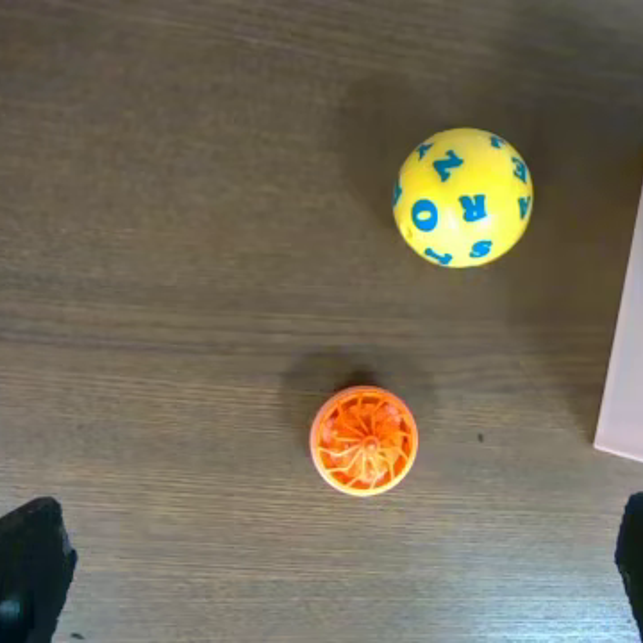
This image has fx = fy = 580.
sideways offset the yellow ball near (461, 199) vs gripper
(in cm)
4.9 cm right.
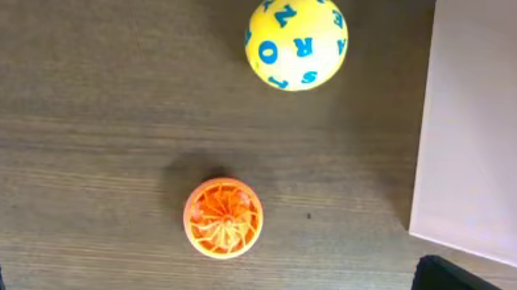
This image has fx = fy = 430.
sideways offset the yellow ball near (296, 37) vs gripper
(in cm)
4.9 cm right.
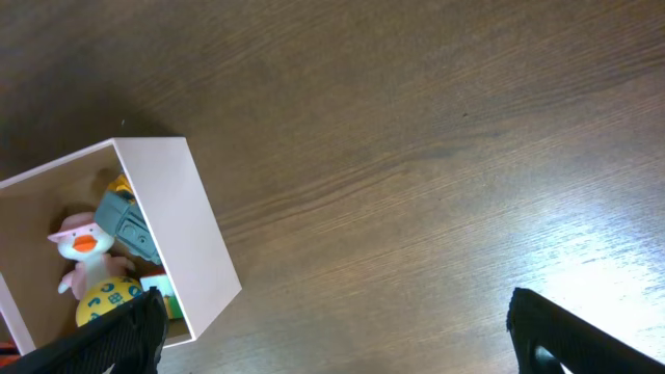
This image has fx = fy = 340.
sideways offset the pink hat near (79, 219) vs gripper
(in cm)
27.7 cm left.
